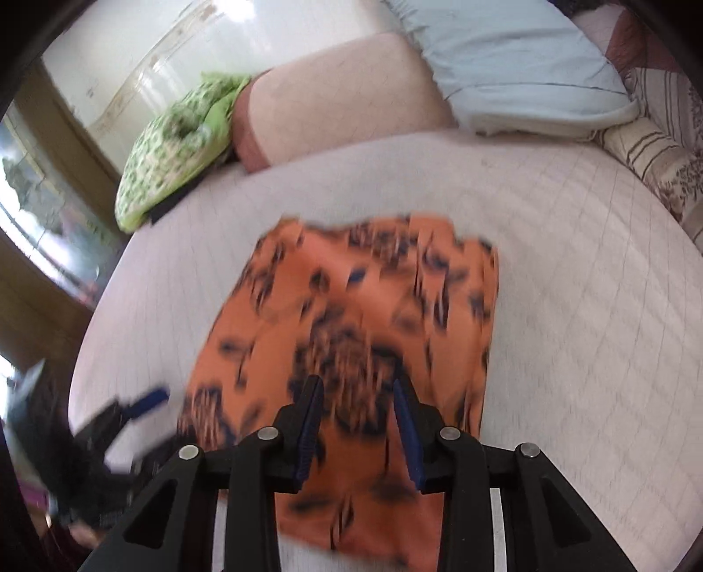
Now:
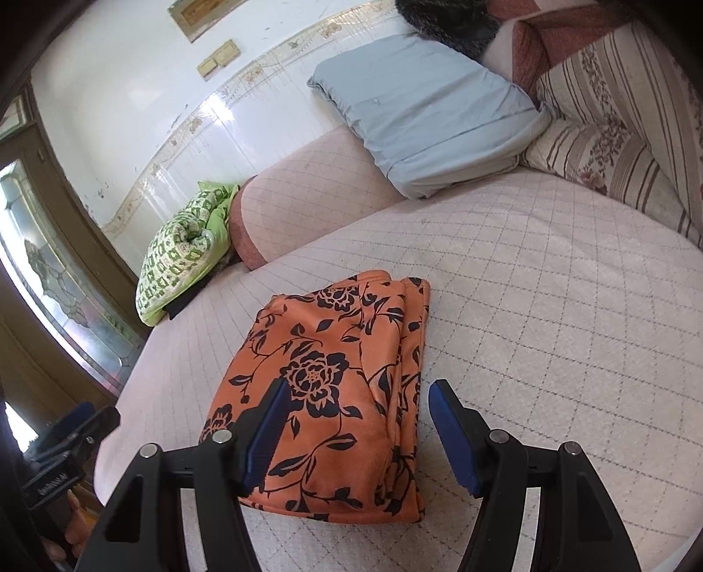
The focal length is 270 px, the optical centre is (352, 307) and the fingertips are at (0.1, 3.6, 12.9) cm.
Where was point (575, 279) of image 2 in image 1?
[647, 310]
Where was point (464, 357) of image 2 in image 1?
[533, 371]
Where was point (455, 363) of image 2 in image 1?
[523, 376]
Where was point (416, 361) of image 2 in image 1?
[485, 367]
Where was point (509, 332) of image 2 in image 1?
[583, 353]
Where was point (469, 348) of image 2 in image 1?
[540, 360]
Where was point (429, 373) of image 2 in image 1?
[494, 384]
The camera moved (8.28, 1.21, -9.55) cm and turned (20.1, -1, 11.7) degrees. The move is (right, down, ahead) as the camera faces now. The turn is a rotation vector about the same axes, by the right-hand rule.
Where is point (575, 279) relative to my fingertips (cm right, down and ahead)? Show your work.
Same point in image 1: (647, 310)
Lens distortion: too large to triangulate
Depth: about 21.6 cm
Right of the camera: about 24.0 cm
Down from the camera: about -3.0 cm
Offset = (right, down, depth) - fingertips = (24.0, -3.0, 21.6) - (0.1, 3.6, 12.9) = (23.9, -6.6, 8.7) cm
Would closing now pinch that exact spot? no
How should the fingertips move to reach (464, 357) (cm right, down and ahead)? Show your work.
Same point in image 1: (533, 371)
Lens distortion: too large to triangulate
Depth: about 23.2 cm
Right of the camera: about 10.3 cm
Down from the camera: about 4.6 cm
Offset = (right, down, depth) - fingertips = (10.3, 4.6, 23.2) - (0.1, 3.6, 12.9) = (10.2, 1.0, 10.3) cm
Would closing now pinch that exact spot? no
